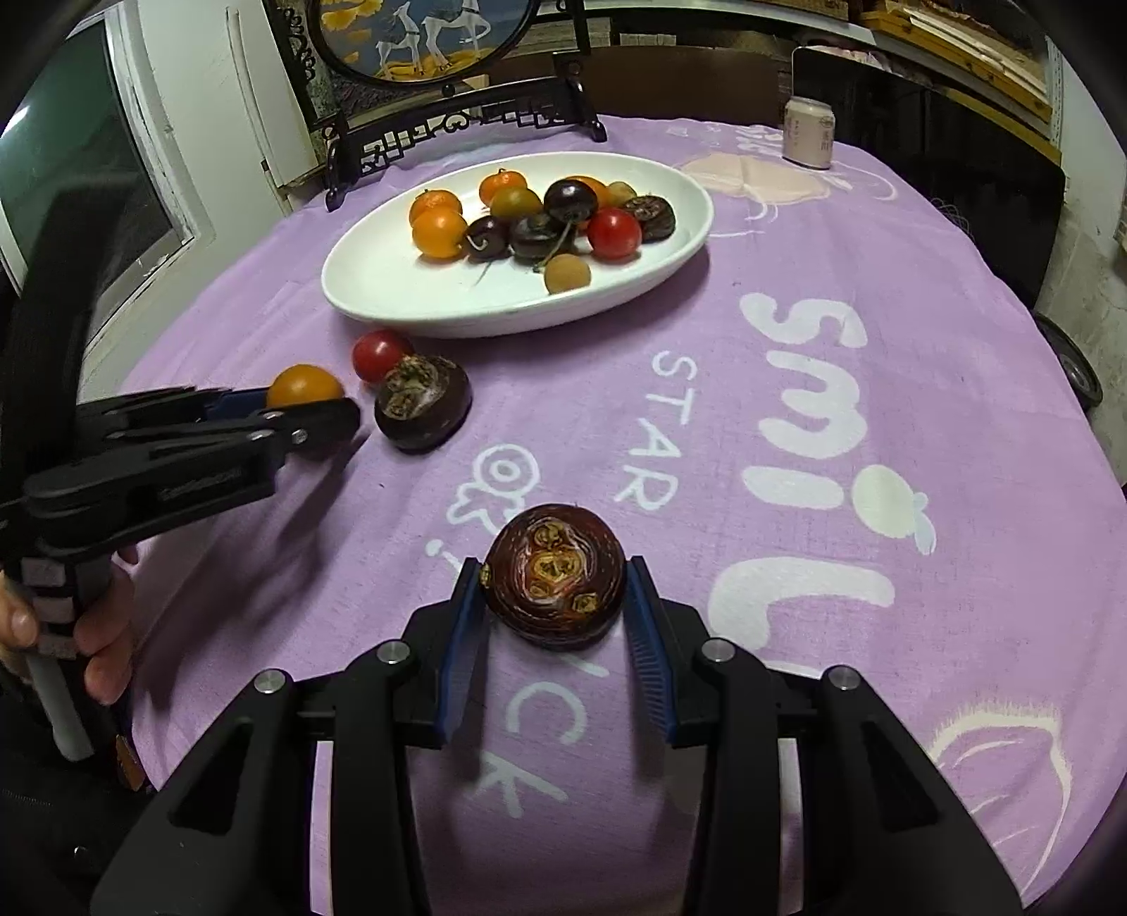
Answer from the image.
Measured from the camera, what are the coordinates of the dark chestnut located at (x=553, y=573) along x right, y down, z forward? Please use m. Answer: (-0.001, 0.029, 0.108)
